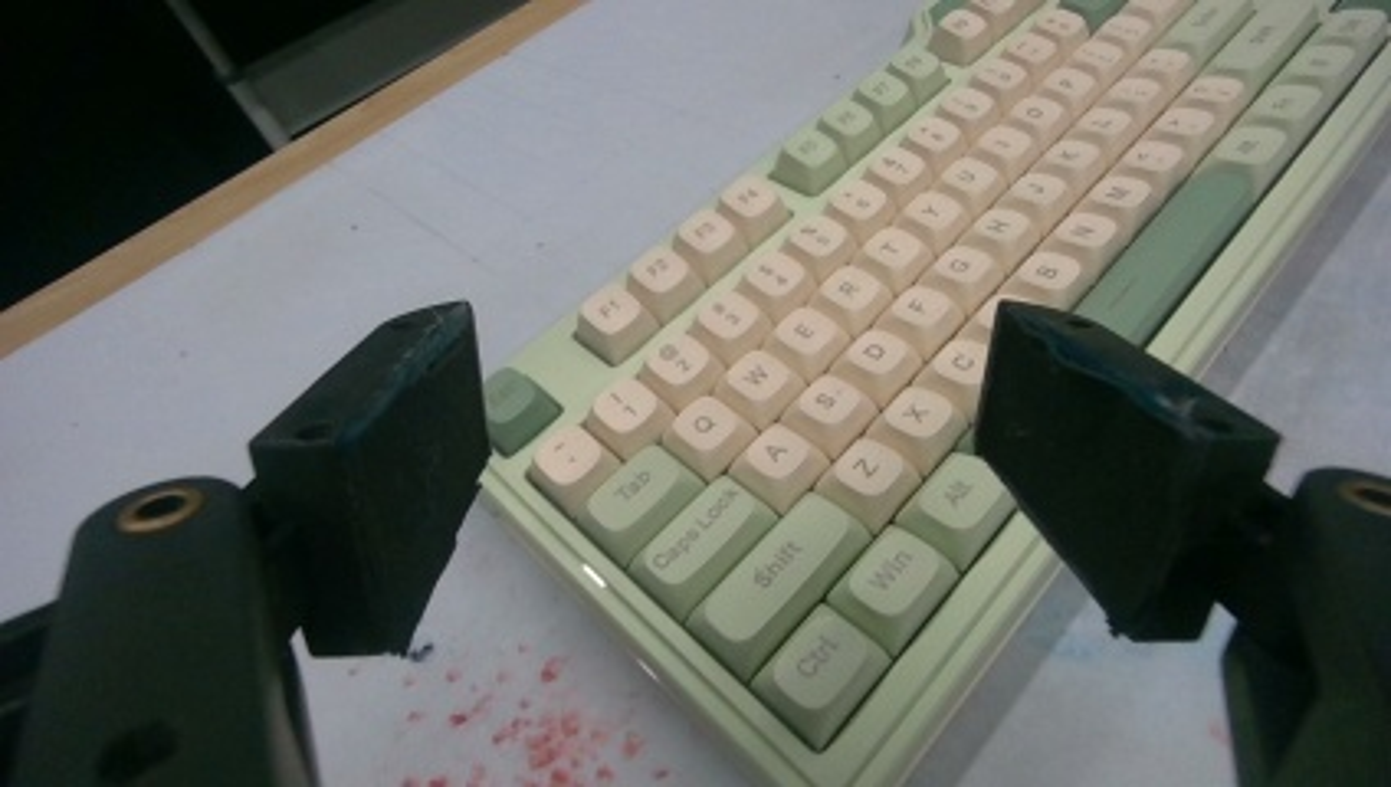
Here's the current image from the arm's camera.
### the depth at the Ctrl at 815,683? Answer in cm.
13.4 centimeters

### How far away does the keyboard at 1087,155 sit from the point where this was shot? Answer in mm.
208 millimeters

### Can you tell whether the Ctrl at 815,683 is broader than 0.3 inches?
yes

